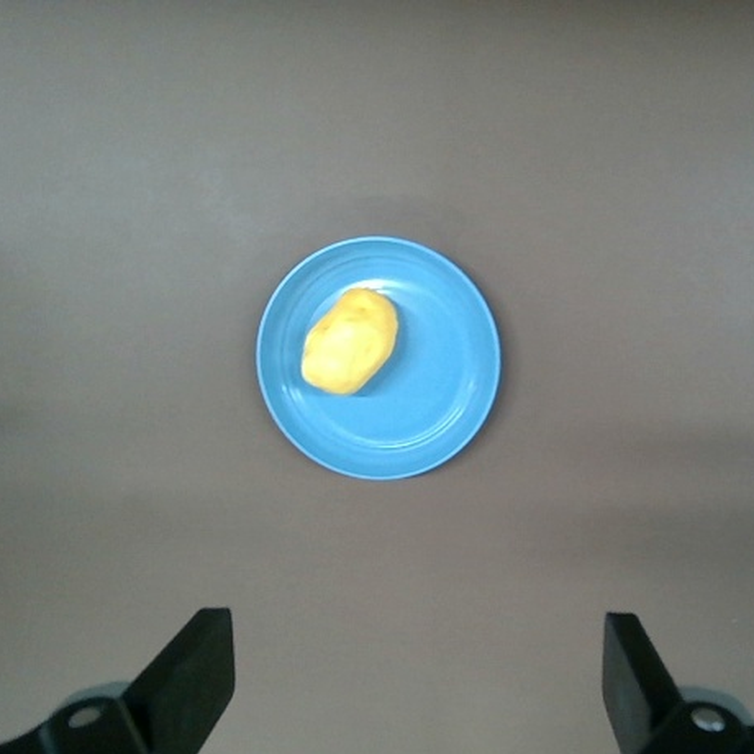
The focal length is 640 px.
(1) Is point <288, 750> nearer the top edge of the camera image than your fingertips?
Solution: Nope.
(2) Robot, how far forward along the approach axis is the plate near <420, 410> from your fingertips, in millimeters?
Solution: Still 376 millimeters.
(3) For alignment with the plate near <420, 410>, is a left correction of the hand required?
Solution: Yep.
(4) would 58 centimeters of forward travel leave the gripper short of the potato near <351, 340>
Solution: Nope.
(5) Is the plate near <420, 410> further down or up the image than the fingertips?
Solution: The plate near <420, 410> is further up in the image.
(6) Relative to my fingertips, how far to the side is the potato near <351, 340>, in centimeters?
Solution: Roughly 7.3 centimeters left.
